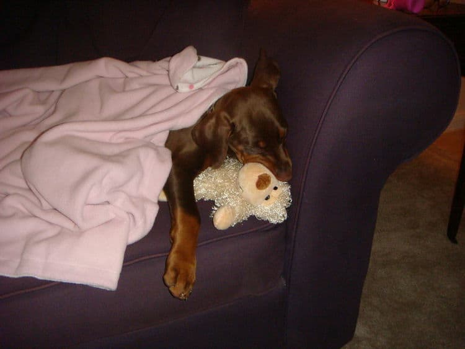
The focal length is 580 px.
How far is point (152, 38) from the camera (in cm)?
140.9
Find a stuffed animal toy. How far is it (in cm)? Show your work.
Position in the image: (243, 193)
Edges: (193, 184), (290, 201)
Span in the image = √((290 - 193)² + (201 - 184)²) = 98 px
Physical span ≈ 19.0 cm
Distance from the camera = focal length × physical span / span in the image = 580 × 19.0 / 98 = 112.4 cm
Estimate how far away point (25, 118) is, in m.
1.231
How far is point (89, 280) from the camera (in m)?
1.001
